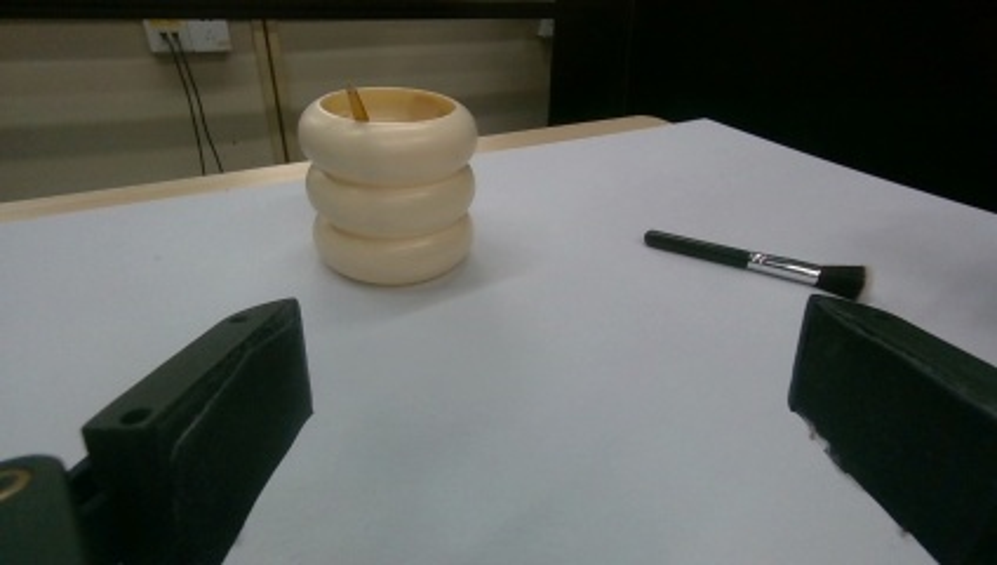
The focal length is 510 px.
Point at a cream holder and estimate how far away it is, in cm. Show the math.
Position in the image: (389, 182)
Edge pixels: (306, 185), (473, 185)
Apparent size = 473 - 306 = 167 px
Physical size ≈ 9.6 cm
Depth = focal length × physical size / apparent size = 510 × 9.6 / 167 = 29.3 cm
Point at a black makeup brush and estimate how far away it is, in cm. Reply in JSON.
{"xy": [840, 278], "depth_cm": 33.7}
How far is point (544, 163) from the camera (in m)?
0.51
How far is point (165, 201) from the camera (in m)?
0.39
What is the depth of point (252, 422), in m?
0.07
